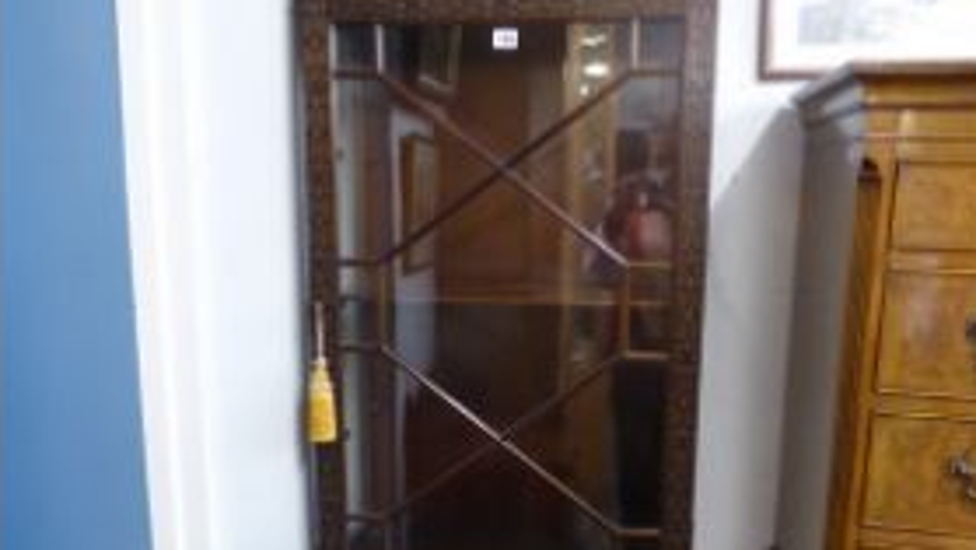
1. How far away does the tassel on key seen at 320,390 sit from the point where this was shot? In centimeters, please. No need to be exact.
162 cm from the camera.
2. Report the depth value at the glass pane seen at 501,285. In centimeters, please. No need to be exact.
Looks like 166 cm.
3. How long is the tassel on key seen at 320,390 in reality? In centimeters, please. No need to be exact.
Roughly 20 cm.
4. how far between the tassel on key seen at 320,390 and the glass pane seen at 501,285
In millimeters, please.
Best guess: 319 mm.
